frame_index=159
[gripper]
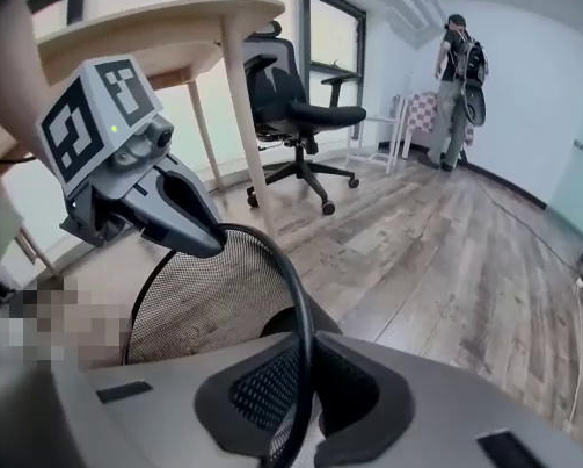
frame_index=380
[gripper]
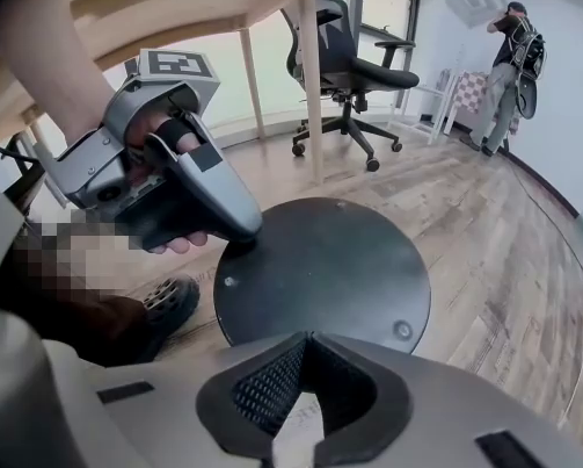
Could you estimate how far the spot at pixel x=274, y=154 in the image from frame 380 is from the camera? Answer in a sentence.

By my estimate, the spot at pixel x=274, y=154 in the image from frame 380 is 36.2 in from the camera.

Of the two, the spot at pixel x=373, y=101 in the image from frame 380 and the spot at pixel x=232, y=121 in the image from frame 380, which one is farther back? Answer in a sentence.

Of the spot at pixel x=373, y=101 in the image from frame 380 and the spot at pixel x=232, y=121 in the image from frame 380, the one sitting further away is the spot at pixel x=373, y=101 in the image from frame 380.

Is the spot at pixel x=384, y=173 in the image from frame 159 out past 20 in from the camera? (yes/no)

yes

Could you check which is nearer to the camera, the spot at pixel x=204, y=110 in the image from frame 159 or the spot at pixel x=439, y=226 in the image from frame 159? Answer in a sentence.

Looking at the spot at pixel x=204, y=110 in the image from frame 159 and the spot at pixel x=439, y=226 in the image from frame 159, the camera sits closer to the spot at pixel x=439, y=226 in the image from frame 159.

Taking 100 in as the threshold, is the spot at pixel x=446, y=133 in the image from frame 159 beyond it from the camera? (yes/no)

no

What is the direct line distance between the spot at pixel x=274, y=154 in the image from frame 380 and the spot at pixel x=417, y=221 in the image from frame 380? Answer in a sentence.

The vector from the spot at pixel x=274, y=154 in the image from frame 380 to the spot at pixel x=417, y=221 in the image from frame 380 has a length of 30.0 in.

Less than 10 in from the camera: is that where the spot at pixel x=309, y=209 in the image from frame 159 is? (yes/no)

no

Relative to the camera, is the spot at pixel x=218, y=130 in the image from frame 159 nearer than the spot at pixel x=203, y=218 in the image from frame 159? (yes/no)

no

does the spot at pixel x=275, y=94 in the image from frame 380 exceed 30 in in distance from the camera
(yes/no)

yes

